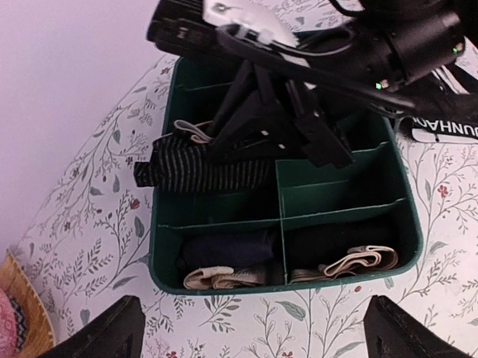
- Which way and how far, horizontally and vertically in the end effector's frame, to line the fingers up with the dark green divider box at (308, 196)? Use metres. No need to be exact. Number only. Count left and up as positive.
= -0.06, -0.08
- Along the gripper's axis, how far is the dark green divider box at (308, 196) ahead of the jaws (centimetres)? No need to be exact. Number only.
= 22
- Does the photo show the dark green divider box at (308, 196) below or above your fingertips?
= above
